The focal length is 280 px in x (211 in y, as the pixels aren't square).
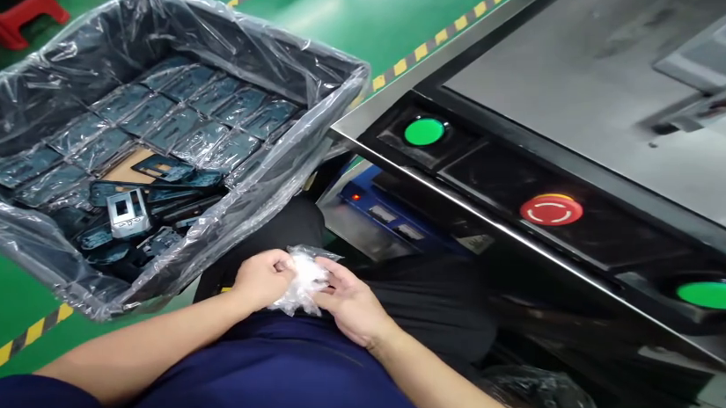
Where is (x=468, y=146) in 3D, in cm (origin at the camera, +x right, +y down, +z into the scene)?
(9.9, -7.8, 35.5)

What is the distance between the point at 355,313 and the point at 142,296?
0.264 m

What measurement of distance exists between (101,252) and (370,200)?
27.09 inches

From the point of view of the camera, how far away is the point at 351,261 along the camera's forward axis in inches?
42.69

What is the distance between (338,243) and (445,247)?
0.347 metres

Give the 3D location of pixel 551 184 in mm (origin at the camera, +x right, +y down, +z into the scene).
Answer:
(167, -24, 357)

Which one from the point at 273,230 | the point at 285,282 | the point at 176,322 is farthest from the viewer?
the point at 273,230

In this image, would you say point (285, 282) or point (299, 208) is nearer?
point (285, 282)

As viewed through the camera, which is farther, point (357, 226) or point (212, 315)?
point (357, 226)

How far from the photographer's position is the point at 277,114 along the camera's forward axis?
0.580 meters

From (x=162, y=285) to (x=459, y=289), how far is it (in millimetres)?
454

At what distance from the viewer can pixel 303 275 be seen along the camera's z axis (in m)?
0.385

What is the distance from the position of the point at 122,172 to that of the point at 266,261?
17.02 inches

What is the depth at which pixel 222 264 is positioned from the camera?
0.390 metres

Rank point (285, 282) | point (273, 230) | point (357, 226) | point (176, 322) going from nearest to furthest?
point (176, 322) < point (285, 282) < point (273, 230) < point (357, 226)

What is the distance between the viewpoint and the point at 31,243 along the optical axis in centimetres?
24.2

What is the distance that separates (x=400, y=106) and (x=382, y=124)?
0.029 m

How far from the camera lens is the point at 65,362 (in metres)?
0.153

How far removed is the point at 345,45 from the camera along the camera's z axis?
1.563 m

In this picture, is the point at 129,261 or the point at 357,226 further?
the point at 357,226

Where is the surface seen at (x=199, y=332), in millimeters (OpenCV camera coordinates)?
(-163, 182, 246)

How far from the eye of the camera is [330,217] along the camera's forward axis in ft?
3.008

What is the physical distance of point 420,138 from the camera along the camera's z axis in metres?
0.356
